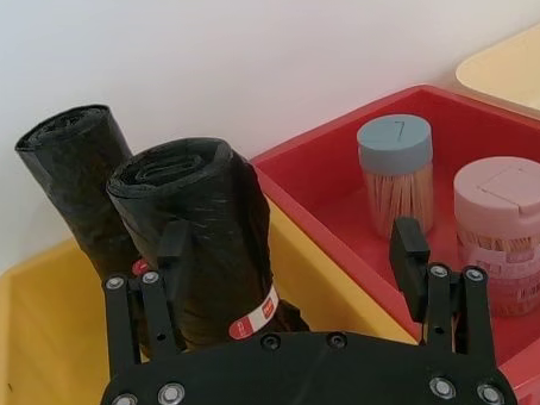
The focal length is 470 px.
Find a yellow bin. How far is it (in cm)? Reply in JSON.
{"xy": [32, 375], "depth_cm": 25.9}
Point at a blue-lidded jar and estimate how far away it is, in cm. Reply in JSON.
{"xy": [396, 172], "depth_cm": 30.0}
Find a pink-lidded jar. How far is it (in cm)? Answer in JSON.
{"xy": [506, 225], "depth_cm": 22.9}
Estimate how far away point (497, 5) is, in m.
0.423
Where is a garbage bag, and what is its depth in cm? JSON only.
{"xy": [199, 232], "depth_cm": 16.6}
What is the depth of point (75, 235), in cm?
25.2
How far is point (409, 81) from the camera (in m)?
0.408
